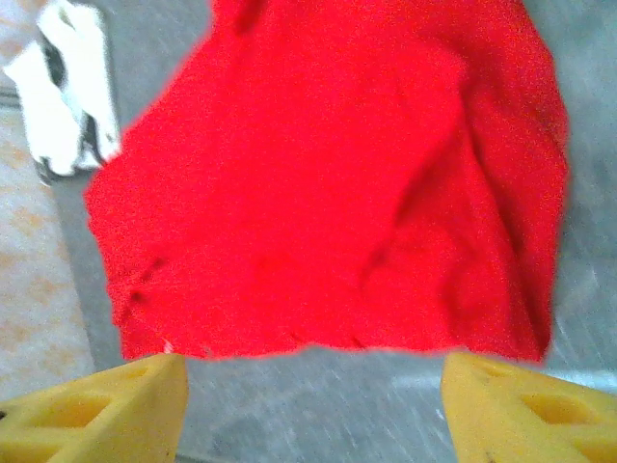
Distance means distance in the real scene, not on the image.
Q: Quick check: how far is the point at 377,162 from the point at 486,349? Reply in plain English.
A: Somewhere around 13.6 cm.
Q: What depth does the camera see the point at 368,406 at? Reply in plain English.
A: The camera is 31.7 cm from the point at 368,406.
Q: What's the distance to the point at 253,82 from the camera position? Reply in plain English.
A: It's 33.6 cm away.
Q: From this vantage point, how far off is the point at 567,192? Reply in plain English.
A: That's 21.1 cm.
Q: Find the depth of the point at 377,162. Reply in plain English.
A: Maybe 25.8 cm.
